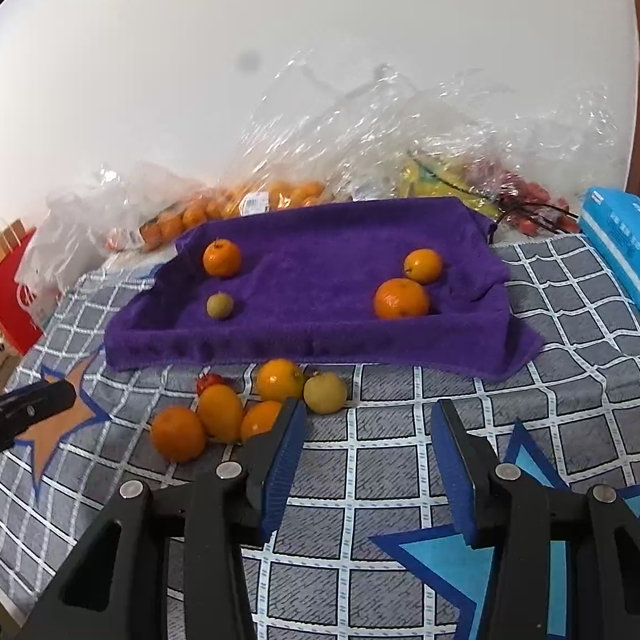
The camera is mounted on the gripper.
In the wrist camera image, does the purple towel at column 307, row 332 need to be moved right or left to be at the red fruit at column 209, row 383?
left

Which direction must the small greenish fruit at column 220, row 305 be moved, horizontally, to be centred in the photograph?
right

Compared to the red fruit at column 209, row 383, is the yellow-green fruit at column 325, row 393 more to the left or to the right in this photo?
right

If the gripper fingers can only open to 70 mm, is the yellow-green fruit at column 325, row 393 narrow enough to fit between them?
yes

